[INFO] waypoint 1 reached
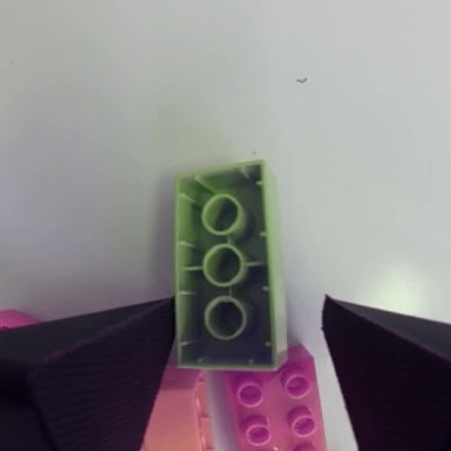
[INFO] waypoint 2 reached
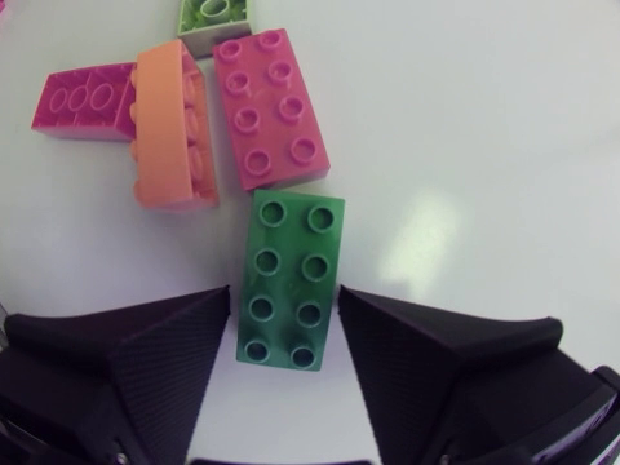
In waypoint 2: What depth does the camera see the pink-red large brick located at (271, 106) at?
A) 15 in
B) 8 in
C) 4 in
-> C
